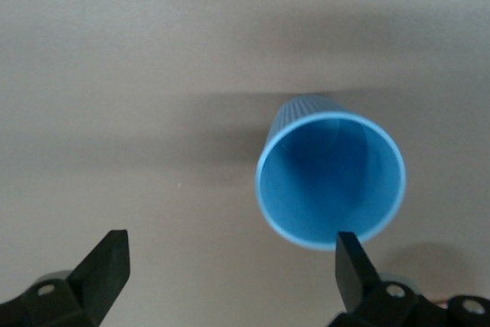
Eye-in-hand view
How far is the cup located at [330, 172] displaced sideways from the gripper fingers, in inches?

right: 2.8 in

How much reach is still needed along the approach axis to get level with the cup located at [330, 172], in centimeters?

about 11.5 cm

